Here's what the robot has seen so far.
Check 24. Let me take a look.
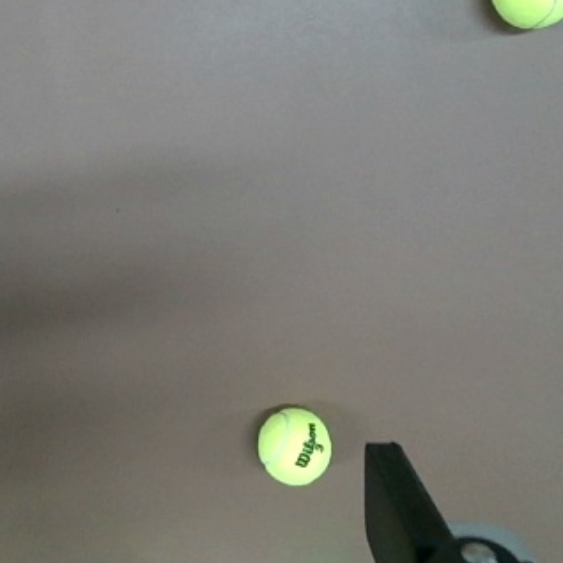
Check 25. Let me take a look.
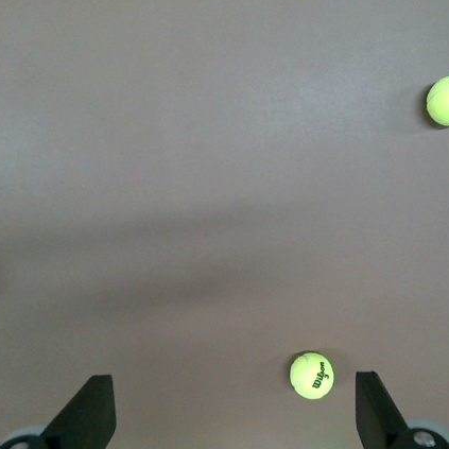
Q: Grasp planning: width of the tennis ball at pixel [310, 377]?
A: roughly 2.7 inches
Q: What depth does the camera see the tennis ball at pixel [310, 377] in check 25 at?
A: roughly 24.4 inches
